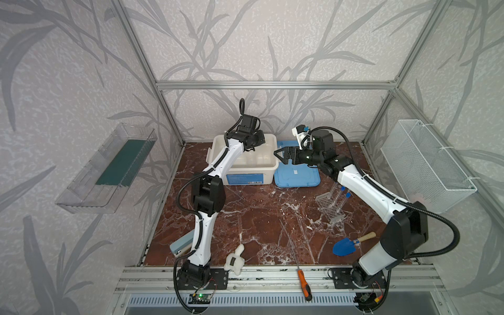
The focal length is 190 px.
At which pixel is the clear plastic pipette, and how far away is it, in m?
(291, 242), 0.840 m
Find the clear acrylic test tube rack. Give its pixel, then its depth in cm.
(331, 207), 94.3 cm
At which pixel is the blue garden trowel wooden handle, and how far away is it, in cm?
(344, 246), 84.1 cm
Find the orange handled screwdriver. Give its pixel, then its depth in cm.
(306, 289), 70.7 cm
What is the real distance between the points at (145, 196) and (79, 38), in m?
0.64
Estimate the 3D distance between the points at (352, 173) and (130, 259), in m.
0.94
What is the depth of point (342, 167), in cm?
57.8
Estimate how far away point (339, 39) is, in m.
0.84
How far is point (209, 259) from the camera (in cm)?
67.9
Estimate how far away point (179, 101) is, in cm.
105.4
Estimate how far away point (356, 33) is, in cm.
81.8
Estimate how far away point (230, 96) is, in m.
1.04
